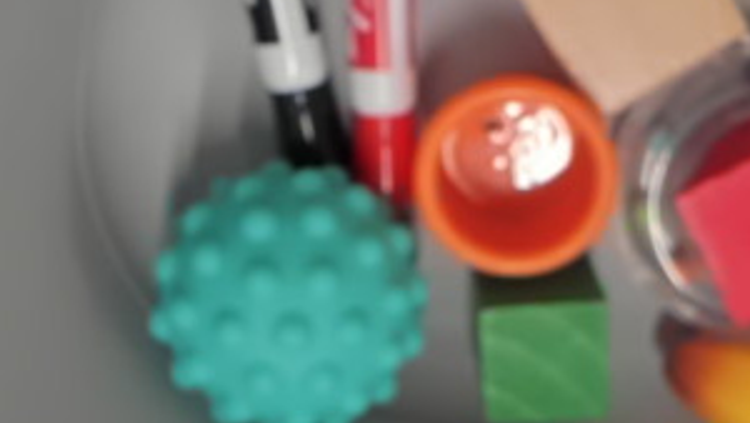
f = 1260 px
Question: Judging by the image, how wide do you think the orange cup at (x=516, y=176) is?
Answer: roughly 0.050 m

